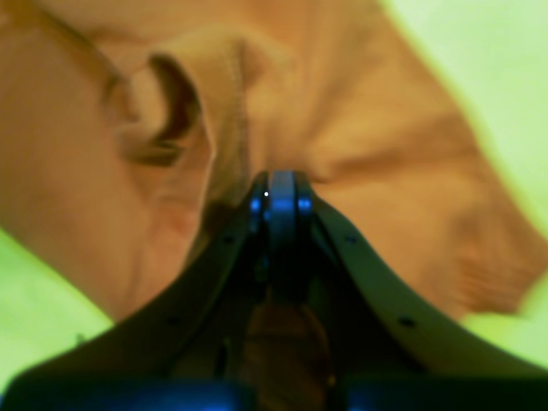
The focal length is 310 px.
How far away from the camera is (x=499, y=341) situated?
17.4cm

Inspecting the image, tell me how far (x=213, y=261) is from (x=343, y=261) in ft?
0.102

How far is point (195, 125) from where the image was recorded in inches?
5.13

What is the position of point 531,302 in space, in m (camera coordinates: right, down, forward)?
(0.150, 0.057, 0.175)

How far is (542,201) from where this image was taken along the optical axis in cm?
16.8

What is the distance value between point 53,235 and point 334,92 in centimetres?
13.1

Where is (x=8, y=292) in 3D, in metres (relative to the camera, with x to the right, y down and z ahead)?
(-0.114, 0.037, 0.138)

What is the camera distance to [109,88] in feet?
0.416

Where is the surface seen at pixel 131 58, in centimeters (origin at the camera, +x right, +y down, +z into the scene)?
(-5.6, -5.8, 12.5)

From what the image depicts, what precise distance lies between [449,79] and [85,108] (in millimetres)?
166

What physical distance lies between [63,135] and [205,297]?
4.13 inches

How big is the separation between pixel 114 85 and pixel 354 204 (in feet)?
0.365

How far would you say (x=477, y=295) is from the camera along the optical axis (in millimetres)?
154

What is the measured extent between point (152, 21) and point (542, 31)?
190 mm

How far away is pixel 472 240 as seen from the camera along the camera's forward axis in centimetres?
15.0

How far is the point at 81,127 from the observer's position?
0.418ft

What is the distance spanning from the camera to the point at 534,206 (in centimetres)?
16.7

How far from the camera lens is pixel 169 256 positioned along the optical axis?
5.10 inches
